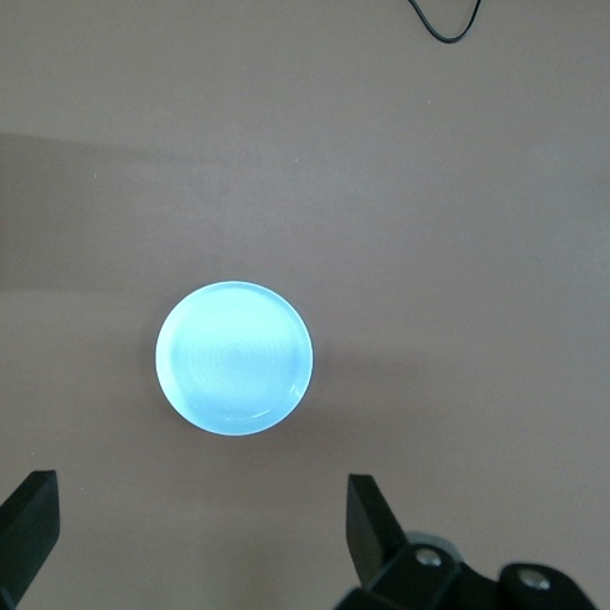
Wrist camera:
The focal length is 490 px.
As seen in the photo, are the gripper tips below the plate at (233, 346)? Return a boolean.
True.
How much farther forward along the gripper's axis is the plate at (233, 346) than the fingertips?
42.9cm.
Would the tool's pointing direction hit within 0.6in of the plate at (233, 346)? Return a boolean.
False
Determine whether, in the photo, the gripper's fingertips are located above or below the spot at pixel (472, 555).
Above.
